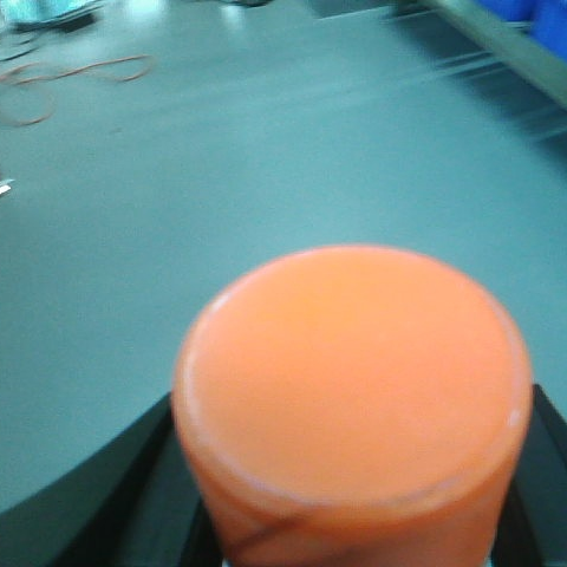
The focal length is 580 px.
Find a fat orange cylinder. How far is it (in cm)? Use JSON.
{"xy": [350, 365], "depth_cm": 8.1}
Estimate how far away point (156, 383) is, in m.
1.29
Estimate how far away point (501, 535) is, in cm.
9.2
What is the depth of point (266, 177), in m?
1.78
